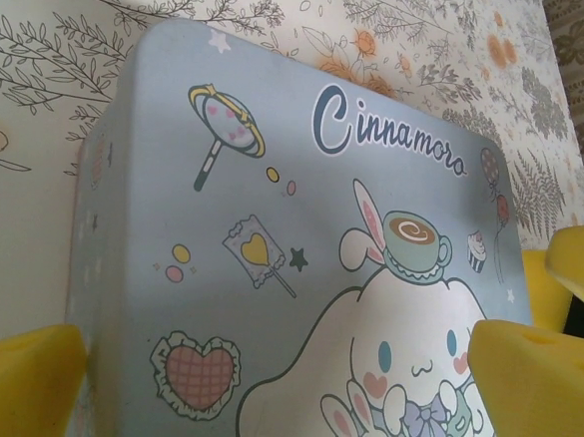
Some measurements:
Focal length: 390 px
Estimate the distance from the camera to the pale blue cartoon tin box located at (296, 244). I need it in inches. Roughly is fine.
4 in

